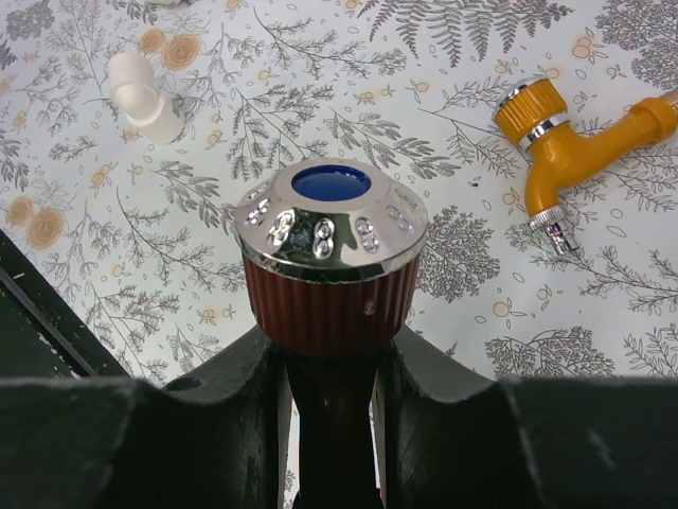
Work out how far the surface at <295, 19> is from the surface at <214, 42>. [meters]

About 0.078 m apart.

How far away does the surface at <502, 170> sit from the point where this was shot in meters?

That's 0.274 m.

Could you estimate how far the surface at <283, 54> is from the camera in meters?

Somewhere near 0.348 m.

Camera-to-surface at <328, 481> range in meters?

The camera is 0.098 m from the surface at <328, 481>.

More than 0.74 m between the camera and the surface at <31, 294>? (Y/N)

N

